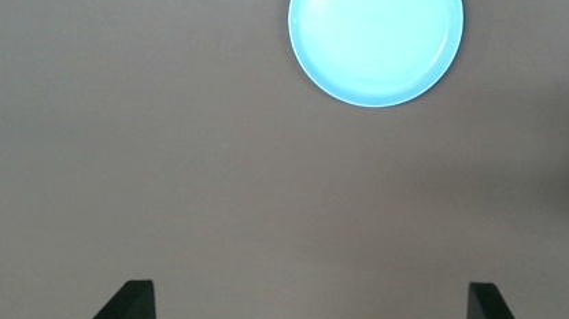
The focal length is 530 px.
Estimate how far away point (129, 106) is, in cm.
61.7
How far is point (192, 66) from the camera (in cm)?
60.5
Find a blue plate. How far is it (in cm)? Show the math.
Position in the image: (374, 10)
Opposite edges: (289, 19), (462, 19)
Apparent span = 462 - 289 = 173 px
Real span ≈ 18.5 cm
Depth = focal length × real span / apparent span = 530 × 18.5 / 173 = 56.7 cm
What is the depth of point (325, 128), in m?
0.61
